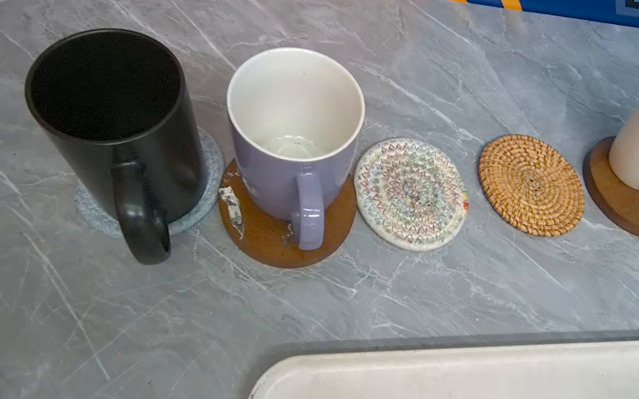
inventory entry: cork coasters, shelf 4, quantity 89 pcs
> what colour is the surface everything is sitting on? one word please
grey
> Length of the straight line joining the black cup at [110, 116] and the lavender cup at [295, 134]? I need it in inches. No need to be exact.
5
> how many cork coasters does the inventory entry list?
it lists 89 pcs.
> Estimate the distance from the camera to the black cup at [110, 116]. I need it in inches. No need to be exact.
12
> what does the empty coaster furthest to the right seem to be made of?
it looks like woven rattan or wicker.
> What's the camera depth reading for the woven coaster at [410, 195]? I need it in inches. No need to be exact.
13
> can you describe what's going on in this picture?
a row of round coasters is laid out on a marbled surface, and a couple of mugs are sitting on the ones at the left. two coasters in the middle are empty, and another at the right edge has something pale on it. part of a white tray-like object shows at the bottom.
